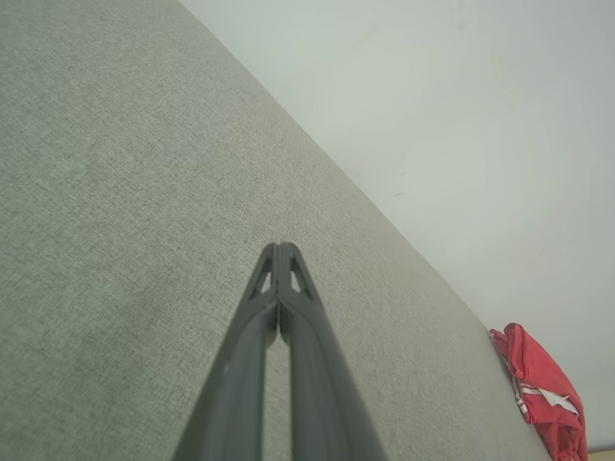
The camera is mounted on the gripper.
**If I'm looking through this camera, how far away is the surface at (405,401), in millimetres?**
Depth: 264 mm.

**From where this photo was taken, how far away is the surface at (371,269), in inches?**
Roughly 13.3 in.

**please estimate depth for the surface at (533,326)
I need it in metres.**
Maybe 0.844 m.

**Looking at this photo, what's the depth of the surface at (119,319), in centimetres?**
Close to 13.7 cm.

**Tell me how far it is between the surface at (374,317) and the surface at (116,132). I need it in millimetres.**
Straight line: 254 mm.

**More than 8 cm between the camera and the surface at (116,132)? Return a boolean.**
true

